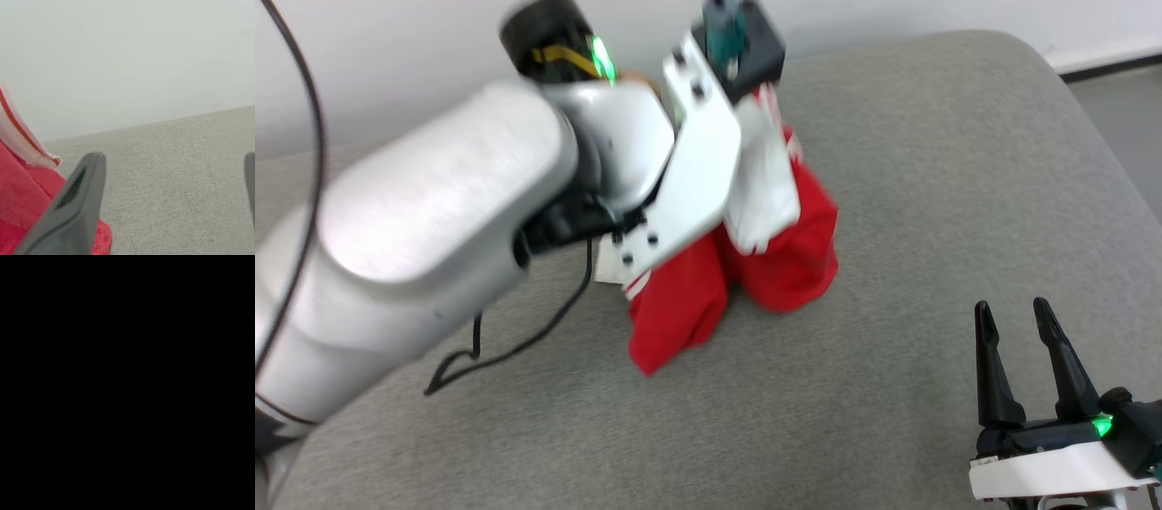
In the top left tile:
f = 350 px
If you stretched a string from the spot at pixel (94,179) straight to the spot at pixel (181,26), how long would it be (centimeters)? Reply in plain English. A straight line from the spot at pixel (94,179) to the spot at pixel (181,26) would be 55.4 centimeters long.
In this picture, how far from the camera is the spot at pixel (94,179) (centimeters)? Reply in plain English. The camera is separated from the spot at pixel (94,179) by 9.7 centimeters.
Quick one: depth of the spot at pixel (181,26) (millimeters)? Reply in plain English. Looking through the camera, the spot at pixel (181,26) is about 608 millimeters away.
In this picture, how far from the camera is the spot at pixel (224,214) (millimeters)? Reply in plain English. Measured from the camera, the spot at pixel (224,214) is 288 millimeters away.
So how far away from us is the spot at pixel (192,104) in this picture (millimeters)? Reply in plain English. The camera is separated from the spot at pixel (192,104) by 662 millimeters.
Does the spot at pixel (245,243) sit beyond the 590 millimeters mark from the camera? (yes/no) no
